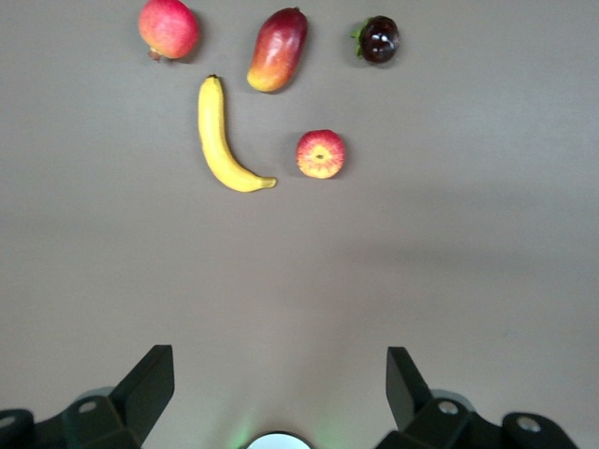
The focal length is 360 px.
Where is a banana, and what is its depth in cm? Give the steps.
Pixel: (236, 177)
Endpoints: (198, 96), (252, 191)
Apparent size = √((252 - 198)² + (191 - 96)²) = 109 px
Real size ≈ 16.6 cm
Distance from the camera = focal length × real size / apparent size = 360 × 16.6 / 109 = 54.8 cm
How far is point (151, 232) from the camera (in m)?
0.636
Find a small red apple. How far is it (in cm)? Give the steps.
Pixel: (321, 149)
Endpoints: (296, 153), (344, 153)
Apparent size = 344 - 296 = 48 px
Real size ≈ 7.1 cm
Distance from the camera = focal length × real size / apparent size = 360 × 7.1 / 48 = 53.2 cm
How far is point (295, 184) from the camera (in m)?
0.602
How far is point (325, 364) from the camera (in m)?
0.678
